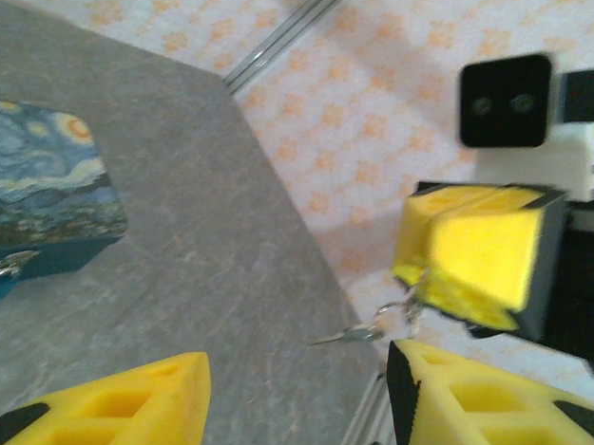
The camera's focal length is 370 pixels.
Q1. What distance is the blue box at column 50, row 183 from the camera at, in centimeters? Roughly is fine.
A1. 29 centimeters

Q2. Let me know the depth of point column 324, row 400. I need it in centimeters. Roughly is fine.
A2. 55 centimeters

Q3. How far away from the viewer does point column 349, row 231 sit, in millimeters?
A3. 802 millimeters

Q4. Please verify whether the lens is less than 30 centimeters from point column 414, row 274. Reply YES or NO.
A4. YES

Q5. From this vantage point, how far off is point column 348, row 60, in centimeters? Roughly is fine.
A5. 76 centimeters

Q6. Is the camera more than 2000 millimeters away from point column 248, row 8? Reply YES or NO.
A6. NO

